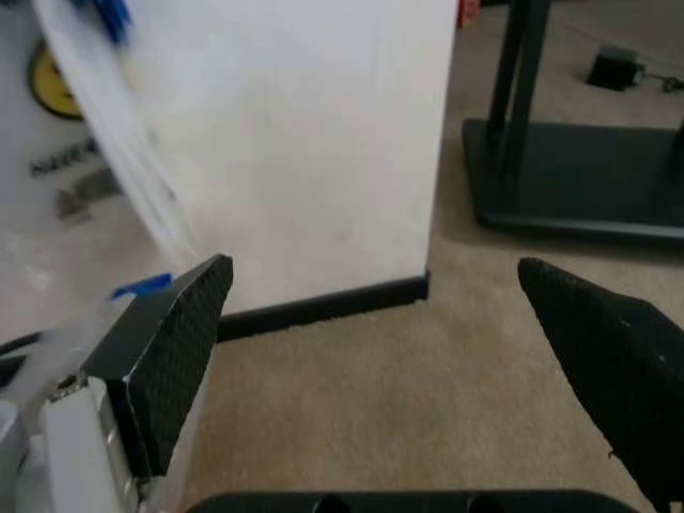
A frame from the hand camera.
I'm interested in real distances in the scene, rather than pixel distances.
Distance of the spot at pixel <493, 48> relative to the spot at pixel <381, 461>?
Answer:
Approximately 176.7 centimetres.
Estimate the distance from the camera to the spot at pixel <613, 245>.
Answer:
Approximately 82.6 centimetres.
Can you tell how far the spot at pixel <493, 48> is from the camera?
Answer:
Approximately 176.5 centimetres.
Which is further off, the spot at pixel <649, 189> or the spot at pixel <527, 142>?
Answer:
The spot at pixel <527, 142>.
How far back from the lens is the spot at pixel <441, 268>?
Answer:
Approximately 81.1 centimetres.
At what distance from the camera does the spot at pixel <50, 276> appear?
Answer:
Approximately 56.1 centimetres.
